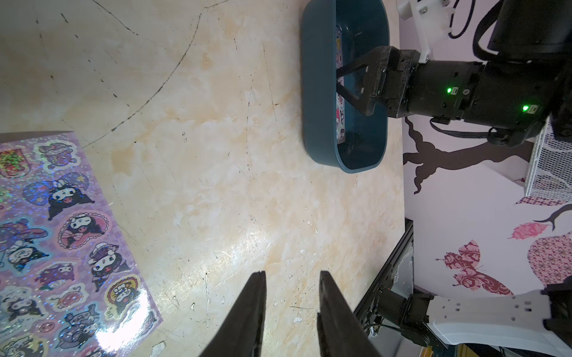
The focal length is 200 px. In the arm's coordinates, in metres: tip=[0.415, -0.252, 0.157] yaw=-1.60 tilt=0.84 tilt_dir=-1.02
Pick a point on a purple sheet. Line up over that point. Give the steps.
Purple sheet: at (62, 232)
Spot straight below the gripper: (191, 220)
Error right in the picture ~ -0.085 m
Error up in the picture ~ 0.010 m (measured in the arm's xy plane; from this camera angle, the point appears below the landing spot)
Picture right, in the arm's axes = (cos(yaw), sin(yaw)) = (cos(-1.60), sin(-1.60)) = (-0.029, -1.000)
Picture up, in the arm's axes = (-sin(yaw), cos(yaw)) = (1.000, -0.029)
Move = error right * picture right + error up * picture up = -0.085 * (-0.029, -1.000) + 0.010 * (1.000, -0.029) = (0.012, 0.085) m
Target = tip + move = (0.415, -0.252) + (0.012, 0.085) = (0.427, -0.167) m
Length of the move = sqrt(0.012**2 + 0.085**2) = 0.086 m
Lined up before the move (within 0.02 m)? 0.086 >= 0.02, so no
